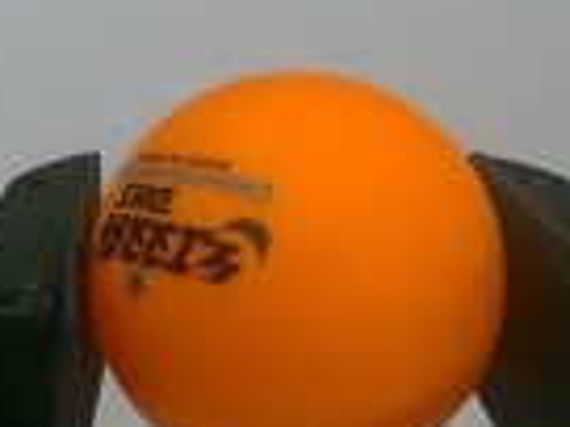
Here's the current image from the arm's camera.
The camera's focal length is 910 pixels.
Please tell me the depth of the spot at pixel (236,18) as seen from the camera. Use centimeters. 34.9 centimeters.
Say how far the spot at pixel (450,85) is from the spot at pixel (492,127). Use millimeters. Best guess: 23 millimeters.
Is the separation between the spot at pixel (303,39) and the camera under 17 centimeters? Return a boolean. False
